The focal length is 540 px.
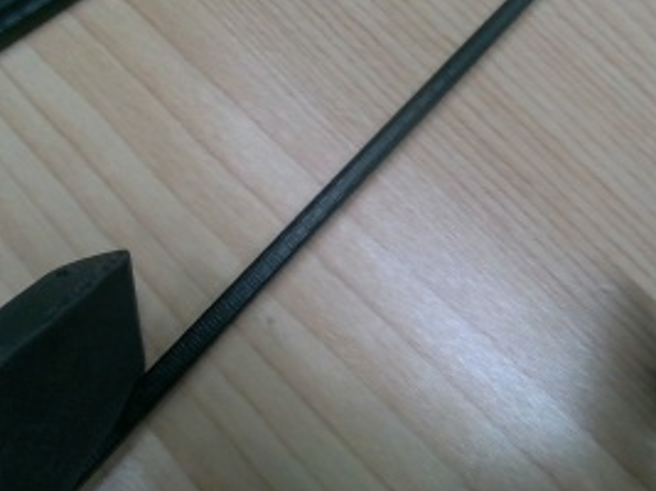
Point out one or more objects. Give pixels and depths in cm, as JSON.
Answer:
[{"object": "thin black rod", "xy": [350, 180], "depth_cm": 10.5}]

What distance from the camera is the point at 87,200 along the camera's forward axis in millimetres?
107

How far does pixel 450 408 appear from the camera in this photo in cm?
9.2

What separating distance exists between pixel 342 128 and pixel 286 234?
26 mm

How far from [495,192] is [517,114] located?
0.75 inches

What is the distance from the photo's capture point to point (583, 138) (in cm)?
10.7

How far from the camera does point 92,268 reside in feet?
0.250

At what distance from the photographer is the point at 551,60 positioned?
11.4cm

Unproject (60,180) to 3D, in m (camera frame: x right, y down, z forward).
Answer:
(-0.053, -0.013, 0.109)

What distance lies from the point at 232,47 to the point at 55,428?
0.276ft

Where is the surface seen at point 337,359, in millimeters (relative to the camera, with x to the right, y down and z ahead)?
(2, 20, 95)

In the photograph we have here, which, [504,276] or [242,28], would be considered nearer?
[504,276]

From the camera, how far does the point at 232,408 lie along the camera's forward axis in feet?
0.306

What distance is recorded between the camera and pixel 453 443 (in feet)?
0.295

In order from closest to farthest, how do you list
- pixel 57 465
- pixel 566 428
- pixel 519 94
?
pixel 57 465, pixel 566 428, pixel 519 94

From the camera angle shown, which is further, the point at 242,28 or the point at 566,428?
the point at 242,28

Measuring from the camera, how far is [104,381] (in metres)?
0.074

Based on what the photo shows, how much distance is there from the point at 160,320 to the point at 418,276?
0.157 ft
